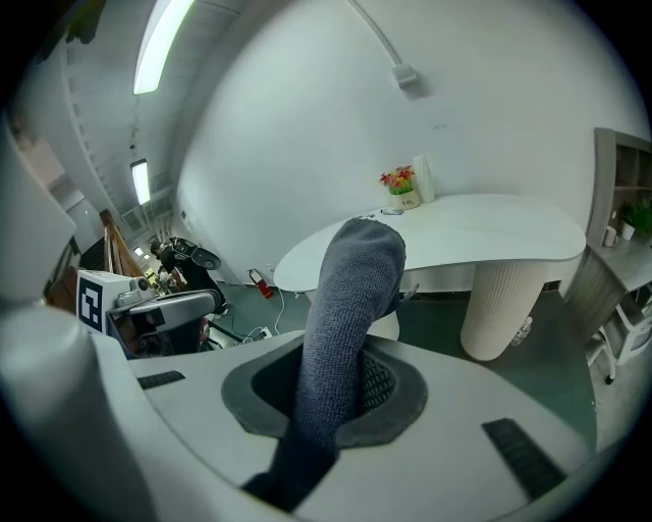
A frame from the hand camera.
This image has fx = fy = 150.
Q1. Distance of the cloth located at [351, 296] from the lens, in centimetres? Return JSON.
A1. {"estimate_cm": 8.0}

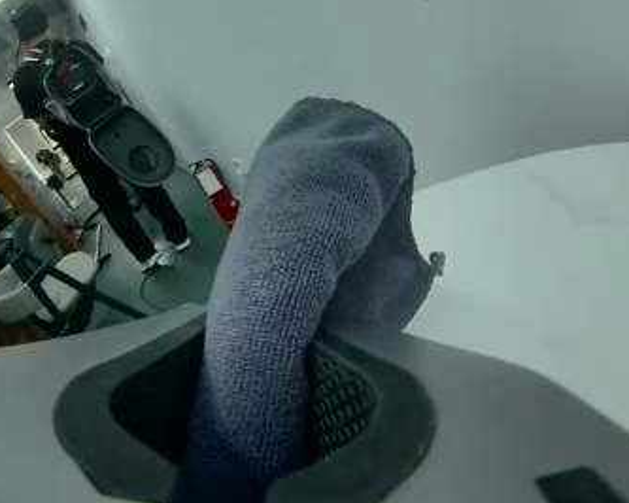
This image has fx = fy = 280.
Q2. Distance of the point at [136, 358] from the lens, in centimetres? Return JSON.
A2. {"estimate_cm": 6.3}

